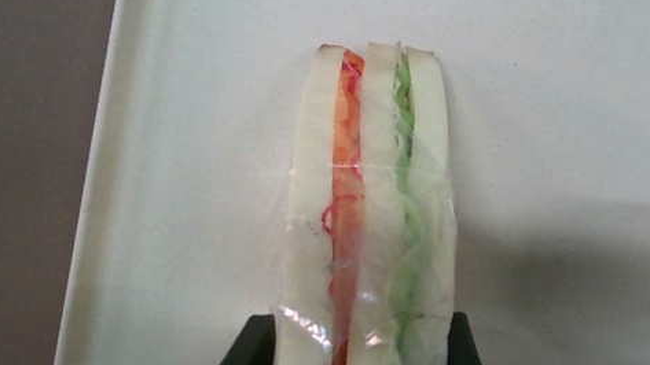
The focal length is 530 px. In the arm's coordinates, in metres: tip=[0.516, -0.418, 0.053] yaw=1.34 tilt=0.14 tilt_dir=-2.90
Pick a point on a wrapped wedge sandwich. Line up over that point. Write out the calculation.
Wrapped wedge sandwich: at (370, 260)
Going straight down, the gripper lands at: (352, 314)
Offset right in the picture ≈ 0.009 m
Offset up in the picture ≈ 0.024 m
Picture right, in the arm's axes = (cos(yaw), sin(yaw)) = (cos(1.34), sin(1.34)) = (0.229, 0.973)
Picture up, in the arm's axes = (-sin(yaw), cos(yaw)) = (-0.973, 0.229)
Move = offset right × picture right + offset up × picture up = 0.009 × (0.229, 0.973) + 0.024 × (-0.973, 0.229) = (-0.021, 0.014) m
New position = tip + move = (0.516, -0.418) + (-0.021, 0.014) = (0.495, -0.404) m
Length of the move = √((-0.021)² + 0.014²) = 0.025 m
Lined up already (within 0.02 m)? 0.025 ≥ 0.02, so no
